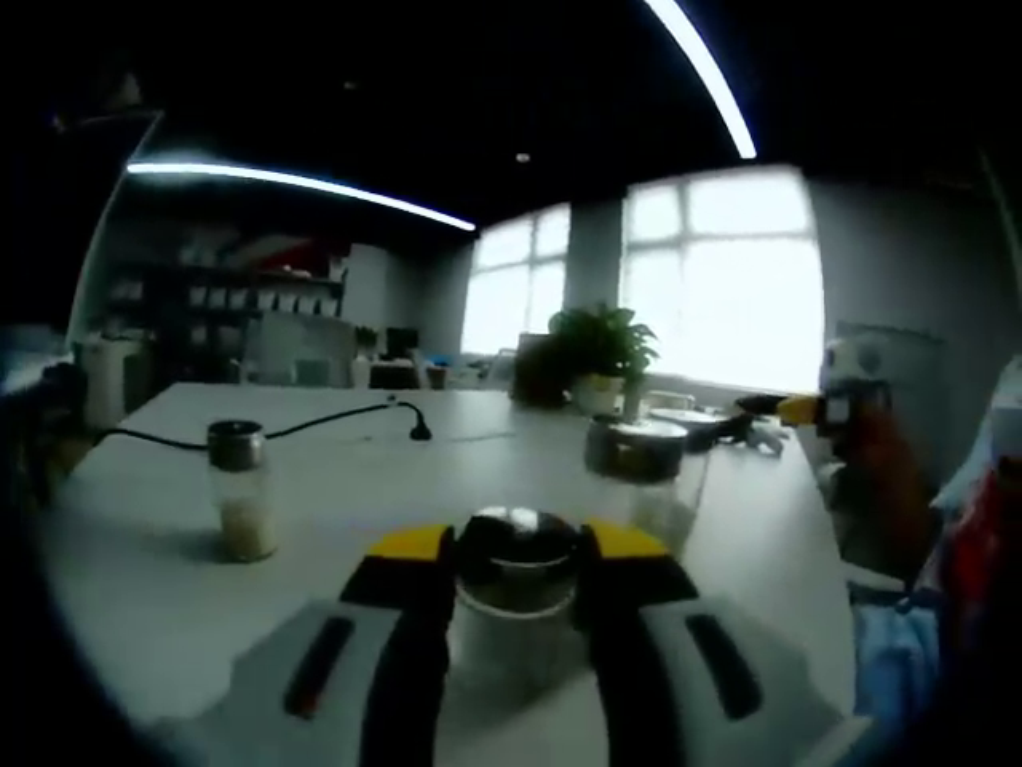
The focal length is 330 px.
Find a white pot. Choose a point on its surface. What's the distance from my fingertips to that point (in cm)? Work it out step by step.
Where the fingertips would meet: at (513, 507), depth: about 12.4 cm
White pot: at (594, 392), depth: about 96.8 cm
Forward = object depth - fingertip depth = 96.8 - 12.4 = 84.4 cm
Right of the fingertips: about 22.5 cm
Down from the fingertips: about -1.2 cm
Straight-line distance = sqrt(forward^2 + right^2 + down^2) = sqrt(84.4^2 + 22.5^2 + (-1.2)^2) = 87.4 cm
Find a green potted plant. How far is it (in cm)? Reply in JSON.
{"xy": [604, 347], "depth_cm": 101.8}
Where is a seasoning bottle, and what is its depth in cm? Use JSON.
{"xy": [235, 443], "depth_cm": 14.3}
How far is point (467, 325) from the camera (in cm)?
441.3
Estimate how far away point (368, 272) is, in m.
4.64
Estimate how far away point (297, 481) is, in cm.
28.2
